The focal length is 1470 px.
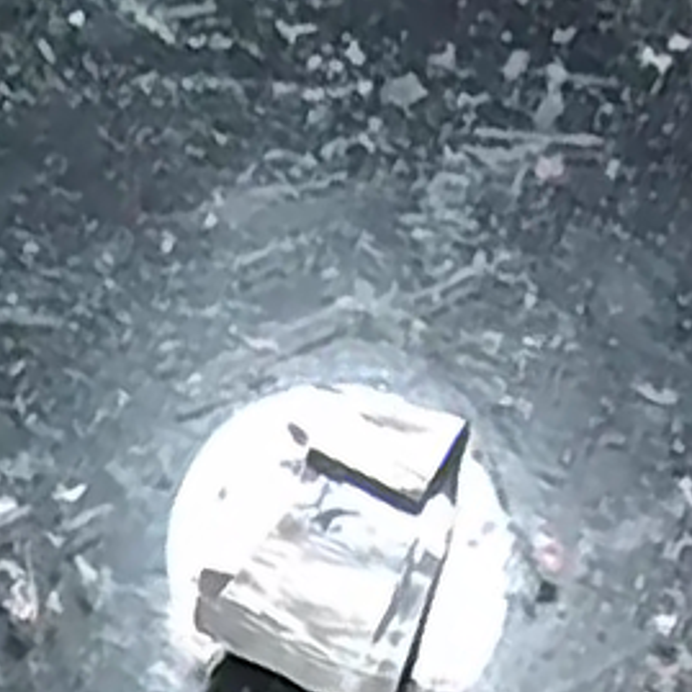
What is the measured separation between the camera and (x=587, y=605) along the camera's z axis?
230 millimetres

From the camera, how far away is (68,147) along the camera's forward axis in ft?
0.91

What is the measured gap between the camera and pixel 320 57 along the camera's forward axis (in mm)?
296

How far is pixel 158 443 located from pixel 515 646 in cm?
6.6

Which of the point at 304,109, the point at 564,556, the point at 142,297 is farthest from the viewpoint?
the point at 304,109

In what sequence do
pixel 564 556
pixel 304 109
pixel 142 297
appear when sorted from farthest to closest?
pixel 304 109 > pixel 142 297 > pixel 564 556

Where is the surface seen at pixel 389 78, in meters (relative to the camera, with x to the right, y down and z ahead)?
(0.009, -0.054, 0.294)

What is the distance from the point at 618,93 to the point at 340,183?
0.200 ft

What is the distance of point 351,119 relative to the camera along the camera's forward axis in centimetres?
28.6

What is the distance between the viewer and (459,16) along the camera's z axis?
0.30m

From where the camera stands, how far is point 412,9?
30.5 cm

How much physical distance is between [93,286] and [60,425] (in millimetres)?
29

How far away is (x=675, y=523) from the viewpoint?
23.8 centimetres

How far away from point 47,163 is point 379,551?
0.10 metres

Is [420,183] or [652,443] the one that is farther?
[420,183]

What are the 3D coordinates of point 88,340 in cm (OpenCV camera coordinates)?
(-4.5, -0.1, 25.4)

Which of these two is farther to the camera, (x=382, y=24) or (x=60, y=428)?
(x=382, y=24)

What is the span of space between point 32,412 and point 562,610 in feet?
0.30

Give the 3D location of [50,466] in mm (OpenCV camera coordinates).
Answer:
(-48, 20, 239)

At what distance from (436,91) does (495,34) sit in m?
0.02

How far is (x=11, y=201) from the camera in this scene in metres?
0.27

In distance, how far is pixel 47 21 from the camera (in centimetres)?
29.8
